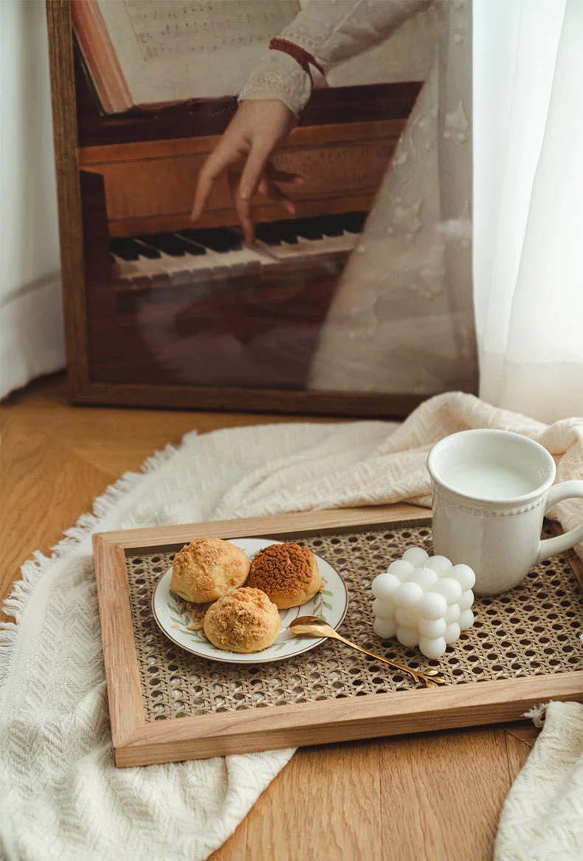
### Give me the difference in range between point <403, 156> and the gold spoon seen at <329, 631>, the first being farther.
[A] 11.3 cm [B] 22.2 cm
B

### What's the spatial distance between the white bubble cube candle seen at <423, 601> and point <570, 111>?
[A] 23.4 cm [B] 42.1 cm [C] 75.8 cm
B

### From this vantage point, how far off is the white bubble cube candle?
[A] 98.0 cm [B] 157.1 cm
A

